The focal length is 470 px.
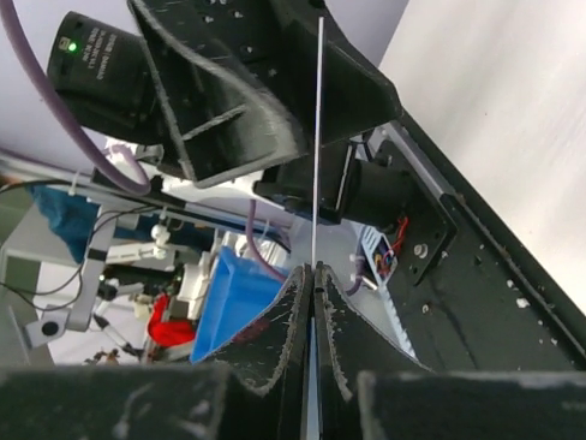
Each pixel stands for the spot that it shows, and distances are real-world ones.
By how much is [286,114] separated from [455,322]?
0.27m

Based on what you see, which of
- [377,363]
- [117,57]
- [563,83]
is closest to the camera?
[377,363]

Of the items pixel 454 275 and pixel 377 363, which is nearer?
pixel 377 363

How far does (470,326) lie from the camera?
346 millimetres

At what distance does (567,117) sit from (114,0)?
22.34 inches

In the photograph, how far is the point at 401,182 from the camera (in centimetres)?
46.3

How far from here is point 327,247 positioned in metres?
0.66

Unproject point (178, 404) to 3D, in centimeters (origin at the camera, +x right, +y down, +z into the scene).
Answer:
(-0.8, 1.3, 3.3)

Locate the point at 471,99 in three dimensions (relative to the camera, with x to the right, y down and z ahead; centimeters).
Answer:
(16.4, -11.1, 41.9)

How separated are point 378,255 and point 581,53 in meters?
0.27

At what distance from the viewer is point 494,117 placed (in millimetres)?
381

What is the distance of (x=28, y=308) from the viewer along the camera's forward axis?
2.407 feet

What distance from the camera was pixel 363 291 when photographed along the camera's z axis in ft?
1.73

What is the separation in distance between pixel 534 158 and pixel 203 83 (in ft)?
0.81

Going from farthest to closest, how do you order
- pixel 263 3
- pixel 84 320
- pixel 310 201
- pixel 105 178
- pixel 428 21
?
pixel 84 320
pixel 105 178
pixel 428 21
pixel 310 201
pixel 263 3

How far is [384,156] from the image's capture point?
1.776 ft

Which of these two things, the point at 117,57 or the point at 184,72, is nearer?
the point at 184,72

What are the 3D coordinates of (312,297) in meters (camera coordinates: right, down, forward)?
(0.005, 0.019, 0.115)

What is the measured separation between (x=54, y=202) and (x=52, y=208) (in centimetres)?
2.9

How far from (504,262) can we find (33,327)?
2.213 ft

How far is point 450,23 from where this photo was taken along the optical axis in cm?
48.6

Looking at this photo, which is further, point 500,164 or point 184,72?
point 500,164

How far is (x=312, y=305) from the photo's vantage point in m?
0.11
